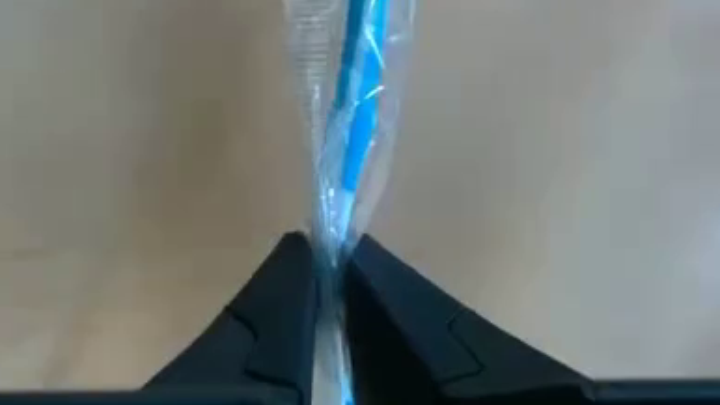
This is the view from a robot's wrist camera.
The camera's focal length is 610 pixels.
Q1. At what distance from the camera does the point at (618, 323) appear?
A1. Its depth is about 5.6 in.

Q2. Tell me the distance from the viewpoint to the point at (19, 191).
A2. 4.2 in, roughly.

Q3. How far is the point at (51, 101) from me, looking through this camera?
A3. That's 4.1 in.

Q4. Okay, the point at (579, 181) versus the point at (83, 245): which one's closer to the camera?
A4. It's the point at (83, 245).

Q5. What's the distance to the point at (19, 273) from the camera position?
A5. I'd estimate 4.3 in.

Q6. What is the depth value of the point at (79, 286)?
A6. Depth: 4.5 in.

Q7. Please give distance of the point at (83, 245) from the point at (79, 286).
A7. ~0.3 in

